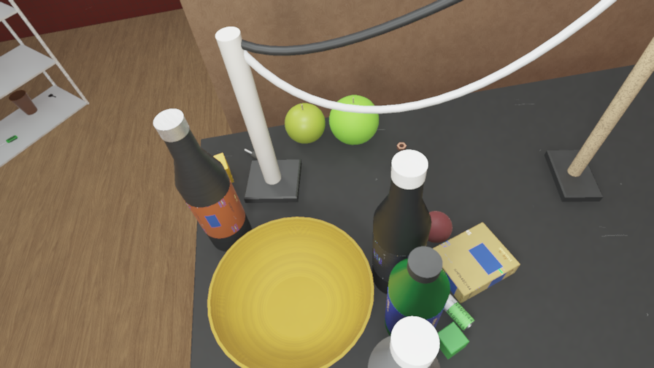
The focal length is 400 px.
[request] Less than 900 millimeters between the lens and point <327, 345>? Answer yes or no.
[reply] Yes
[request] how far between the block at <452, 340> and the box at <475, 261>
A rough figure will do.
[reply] 105 millimeters
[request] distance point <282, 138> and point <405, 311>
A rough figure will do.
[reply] 399 millimeters
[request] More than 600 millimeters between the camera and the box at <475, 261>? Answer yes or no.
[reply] No
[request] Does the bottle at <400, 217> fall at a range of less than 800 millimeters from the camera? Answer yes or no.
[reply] Yes
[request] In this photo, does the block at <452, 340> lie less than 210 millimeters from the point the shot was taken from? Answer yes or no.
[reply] No
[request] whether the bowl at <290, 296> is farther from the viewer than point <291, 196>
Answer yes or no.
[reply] No
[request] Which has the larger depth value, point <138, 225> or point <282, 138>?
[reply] Point <138, 225>
